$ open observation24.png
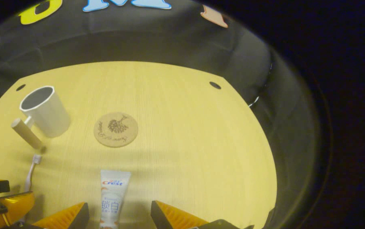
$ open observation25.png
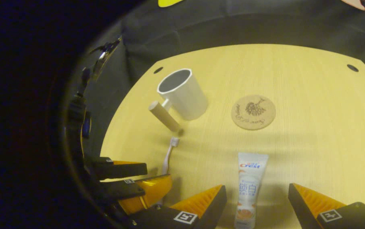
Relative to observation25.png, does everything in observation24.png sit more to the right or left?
Left

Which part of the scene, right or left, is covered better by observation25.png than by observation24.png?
Left

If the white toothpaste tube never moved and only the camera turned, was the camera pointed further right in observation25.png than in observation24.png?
No

